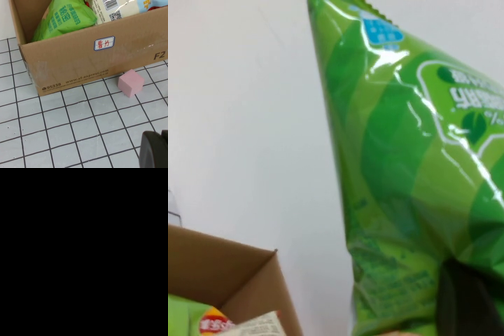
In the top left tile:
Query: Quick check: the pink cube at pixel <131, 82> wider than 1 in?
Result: yep
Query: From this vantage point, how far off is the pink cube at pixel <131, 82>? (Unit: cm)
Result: around 42.9 cm
